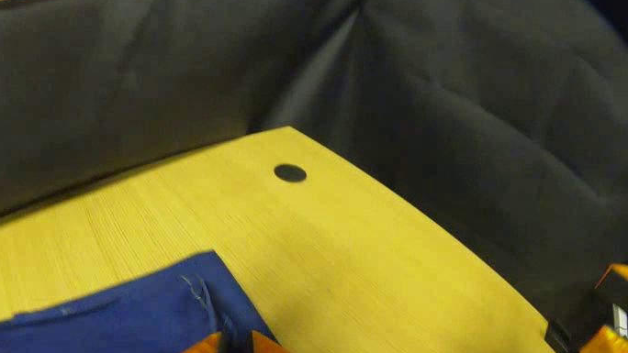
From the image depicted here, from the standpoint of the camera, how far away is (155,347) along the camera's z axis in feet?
0.433

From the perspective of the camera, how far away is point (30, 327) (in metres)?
0.101

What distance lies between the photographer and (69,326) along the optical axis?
0.388 ft

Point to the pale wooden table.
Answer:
(356, 252)

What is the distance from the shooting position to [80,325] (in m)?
0.123

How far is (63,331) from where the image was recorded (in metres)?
0.113

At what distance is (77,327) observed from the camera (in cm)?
12.1
